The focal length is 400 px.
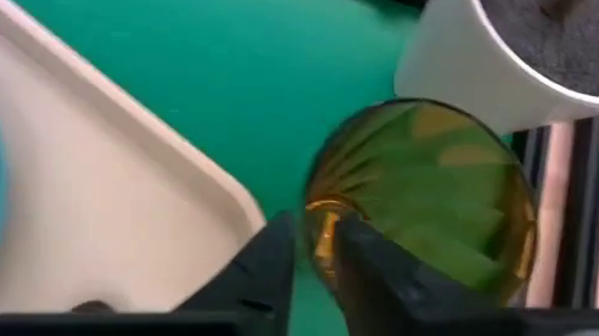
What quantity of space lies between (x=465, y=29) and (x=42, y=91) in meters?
0.297

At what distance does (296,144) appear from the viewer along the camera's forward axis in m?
0.332

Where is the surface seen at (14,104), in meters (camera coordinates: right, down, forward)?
(-0.216, -0.048, 0.288)

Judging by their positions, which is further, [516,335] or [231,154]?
[231,154]

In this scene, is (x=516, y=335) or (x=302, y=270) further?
(x=302, y=270)

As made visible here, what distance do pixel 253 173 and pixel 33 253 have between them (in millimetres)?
170

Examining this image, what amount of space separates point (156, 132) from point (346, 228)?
23.0 centimetres

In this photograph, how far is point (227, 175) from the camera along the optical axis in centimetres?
28.8

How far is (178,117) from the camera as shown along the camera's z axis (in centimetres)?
31.0

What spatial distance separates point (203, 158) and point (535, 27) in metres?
0.225

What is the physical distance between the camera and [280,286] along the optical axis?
6.6cm

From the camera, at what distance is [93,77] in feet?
0.920

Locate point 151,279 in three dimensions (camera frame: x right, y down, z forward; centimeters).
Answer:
(-11.0, 8.3, 29.0)

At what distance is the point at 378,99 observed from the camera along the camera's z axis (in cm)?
35.6

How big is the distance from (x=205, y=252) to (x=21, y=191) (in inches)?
5.61

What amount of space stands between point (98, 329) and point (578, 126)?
414mm

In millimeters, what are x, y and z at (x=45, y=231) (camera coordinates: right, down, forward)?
(-186, 47, 282)

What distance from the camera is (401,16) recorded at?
14.50 inches

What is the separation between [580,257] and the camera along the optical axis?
12.49 inches

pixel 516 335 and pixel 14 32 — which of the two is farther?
pixel 14 32

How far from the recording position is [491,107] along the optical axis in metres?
0.241
